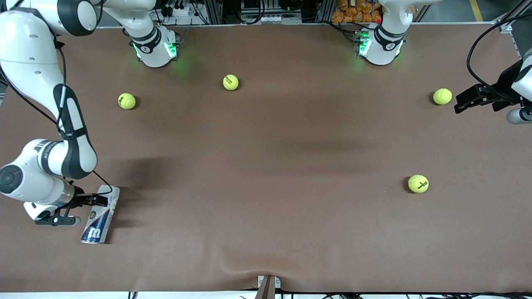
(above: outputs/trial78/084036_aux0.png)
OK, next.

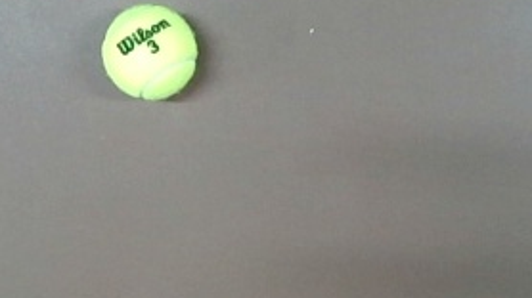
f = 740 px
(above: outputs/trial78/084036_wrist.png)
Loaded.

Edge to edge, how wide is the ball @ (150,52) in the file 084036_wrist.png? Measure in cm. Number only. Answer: 7.0
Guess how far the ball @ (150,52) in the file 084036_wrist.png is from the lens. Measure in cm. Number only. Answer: 52.2
